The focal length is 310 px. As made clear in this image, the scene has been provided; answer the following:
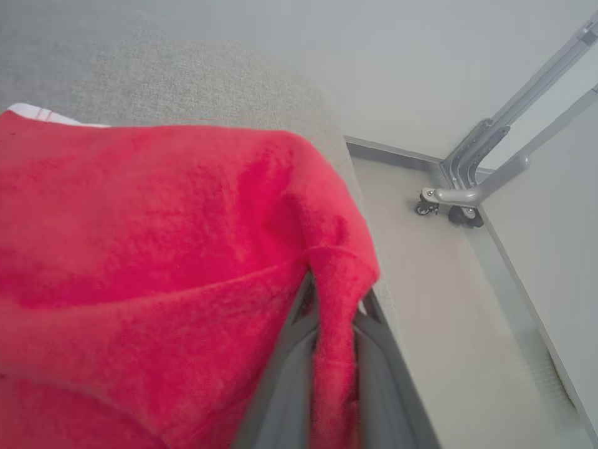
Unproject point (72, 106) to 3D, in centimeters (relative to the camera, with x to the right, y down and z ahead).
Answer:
(-12.7, -6.6, 18.8)

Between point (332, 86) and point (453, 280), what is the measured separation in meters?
0.523

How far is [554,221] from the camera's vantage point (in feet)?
1.998

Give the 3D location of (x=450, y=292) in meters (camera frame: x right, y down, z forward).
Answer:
(0.355, 0.158, 0.683)

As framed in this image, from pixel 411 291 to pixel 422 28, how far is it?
0.516 meters

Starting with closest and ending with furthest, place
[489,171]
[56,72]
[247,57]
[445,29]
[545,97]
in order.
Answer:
[56,72] → [247,57] → [445,29] → [545,97] → [489,171]

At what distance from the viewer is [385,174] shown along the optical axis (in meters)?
0.842

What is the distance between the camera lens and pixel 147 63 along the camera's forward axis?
0.784ft

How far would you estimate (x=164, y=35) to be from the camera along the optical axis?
0.896 feet

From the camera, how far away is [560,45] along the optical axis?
0.615 meters

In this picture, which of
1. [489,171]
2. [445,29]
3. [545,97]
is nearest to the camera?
[445,29]

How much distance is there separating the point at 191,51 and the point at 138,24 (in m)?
0.046

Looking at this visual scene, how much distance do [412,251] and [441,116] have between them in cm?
34.4

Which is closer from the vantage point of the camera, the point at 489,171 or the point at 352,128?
the point at 352,128

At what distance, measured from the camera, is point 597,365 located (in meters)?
0.503

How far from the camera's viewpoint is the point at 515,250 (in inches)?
26.88

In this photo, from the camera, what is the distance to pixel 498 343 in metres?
0.639

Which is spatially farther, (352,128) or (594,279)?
(352,128)

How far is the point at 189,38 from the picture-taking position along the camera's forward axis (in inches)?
11.26

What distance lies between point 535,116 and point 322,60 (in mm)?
548

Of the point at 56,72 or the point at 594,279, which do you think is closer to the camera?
the point at 56,72

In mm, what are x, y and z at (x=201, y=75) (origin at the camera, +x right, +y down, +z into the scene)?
(-75, -115, 256)

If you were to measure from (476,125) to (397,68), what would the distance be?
30.1 centimetres
